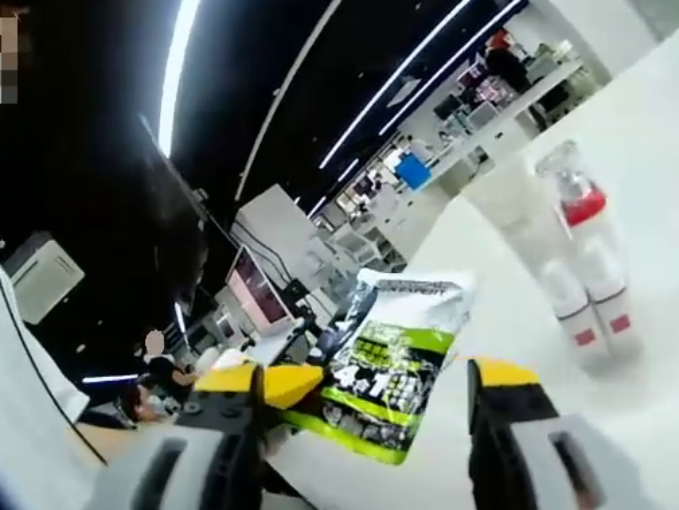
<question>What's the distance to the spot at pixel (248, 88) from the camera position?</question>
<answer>About 241.4 centimeters</answer>
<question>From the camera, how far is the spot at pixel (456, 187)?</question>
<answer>About 295.4 centimeters</answer>
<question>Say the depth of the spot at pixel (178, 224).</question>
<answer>About 66.5 centimeters</answer>
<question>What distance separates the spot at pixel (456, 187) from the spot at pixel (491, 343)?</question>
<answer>About 301.7 centimeters</answer>
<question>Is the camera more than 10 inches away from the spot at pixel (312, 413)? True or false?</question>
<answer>False</answer>
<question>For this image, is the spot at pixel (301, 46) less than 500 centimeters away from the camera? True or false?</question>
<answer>True</answer>
